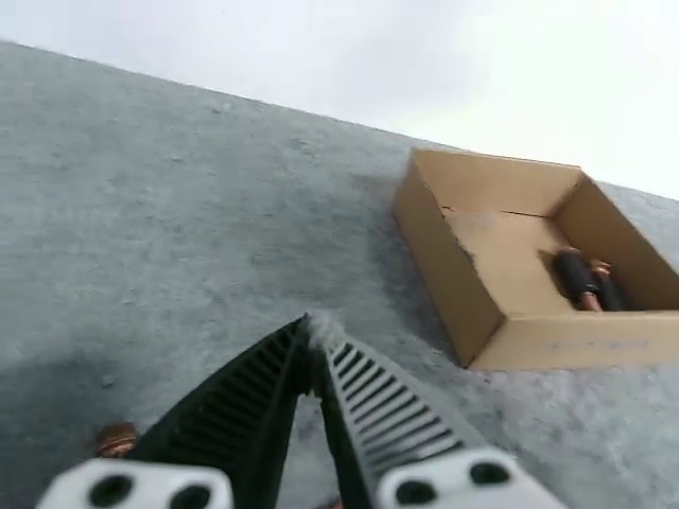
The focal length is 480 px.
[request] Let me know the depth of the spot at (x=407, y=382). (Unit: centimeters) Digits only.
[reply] 10.1
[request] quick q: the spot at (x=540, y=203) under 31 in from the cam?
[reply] yes
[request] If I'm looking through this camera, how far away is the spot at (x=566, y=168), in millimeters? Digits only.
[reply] 385
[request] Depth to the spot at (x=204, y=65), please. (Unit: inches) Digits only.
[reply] 17.2
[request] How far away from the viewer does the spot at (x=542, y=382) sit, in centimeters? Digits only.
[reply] 28.0
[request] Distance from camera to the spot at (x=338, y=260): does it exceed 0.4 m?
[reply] no
